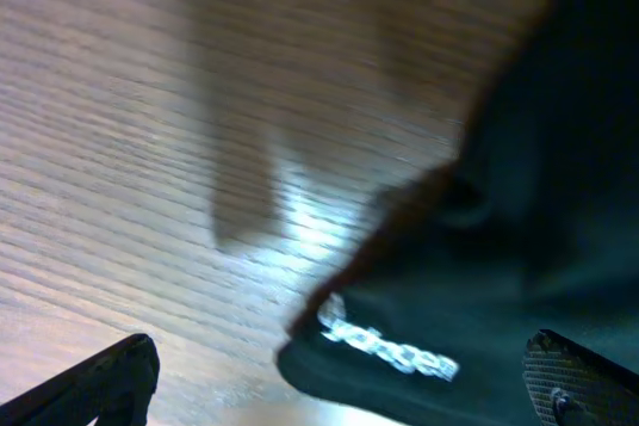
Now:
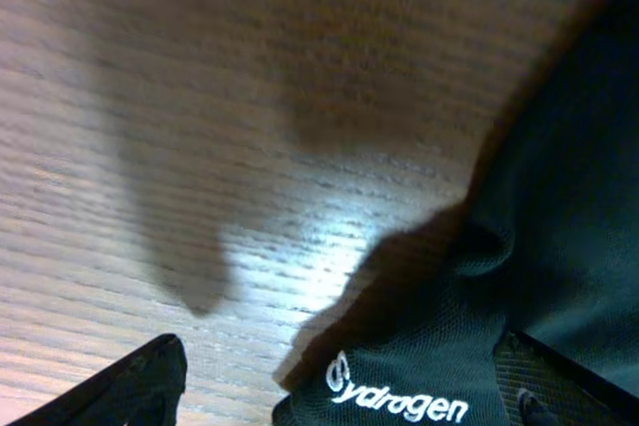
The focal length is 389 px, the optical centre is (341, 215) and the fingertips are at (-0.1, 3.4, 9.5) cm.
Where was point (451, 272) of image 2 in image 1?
[437, 224]
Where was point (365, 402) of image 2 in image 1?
[357, 344]
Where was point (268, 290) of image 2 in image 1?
[279, 236]
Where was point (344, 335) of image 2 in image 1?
[342, 283]
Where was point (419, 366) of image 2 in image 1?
[407, 314]
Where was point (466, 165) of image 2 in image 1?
[455, 126]
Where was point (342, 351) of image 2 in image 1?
[333, 291]
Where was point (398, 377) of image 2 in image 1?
[388, 322]
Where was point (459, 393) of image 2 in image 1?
[449, 348]
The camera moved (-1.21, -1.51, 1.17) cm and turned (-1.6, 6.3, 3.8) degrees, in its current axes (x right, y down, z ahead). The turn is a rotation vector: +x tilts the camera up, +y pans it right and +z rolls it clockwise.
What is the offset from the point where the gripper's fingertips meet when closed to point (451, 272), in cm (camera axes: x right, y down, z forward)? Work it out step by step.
In image 1: (437, 224)
Lens distortion: small
Without the rotation = (437, 224) rotated by (1.6, -6.3, -3.8) degrees = (393, 208)
Parallax in y = 208 - 272 = -64 px
Pixels from centre = 208 - 215 = -7 px
Depth = (focal length · move down - pixels from centre · move ahead) / parallax = (389 · (-1.51) - (-7) · 1.17) / (-64) = (-587.39 - (-8.19)) / (-64) = -579.2 / (-64) = 9.1 cm
Right of the camera = (x - centre x) · depth / focal length = (451 - 341) · 9.1 / 389 = 2.6 cm
Down from the camera = (y - centre y) · depth / focal length = (272 - 215) · 9.1 / 389 = 1.3 cm
From the fingertips = (right, down, depth) - fingertips = (2.6, 1.3, 9.1) - (-0.1, 3.4, 9.5) = (2.7, -2.1, -0.4) cm
Between the fingers? no
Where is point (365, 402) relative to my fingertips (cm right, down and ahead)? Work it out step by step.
In image 1: (357, 344)
Lens distortion: small
Without the rotation = (357, 344) rotated by (1.6, -6.3, -3.8) degrees = (322, 332)
Parallax in y = 332 - 402 = -70 px
Pixels from centre = 332 - 215 = 117 px
Depth = (focal length · move down - pixels from centre · move ahead) / parallax = (389 · (-1.51) - 117 · 1.17) / (-70) = (-587.39 - 136.89) / (-70) = -724.28 / (-70) = 10.3 cm
Right of the camera = (x - centre x) · depth / focal length = (365 - 341) · 10.3 / 389 = 0.6 cm
Down from the camera = (y - centre y) · depth / focal length = (402 - 215) · 10.3 / 389 = 5.0 cm
From the fingertips = (right, down, depth) - fingertips = (0.6, 5.0, 10.3) - (-0.1, 3.4, 9.5) = (0.7, 1.6, 0.8) cm
Between the fingers? maybe
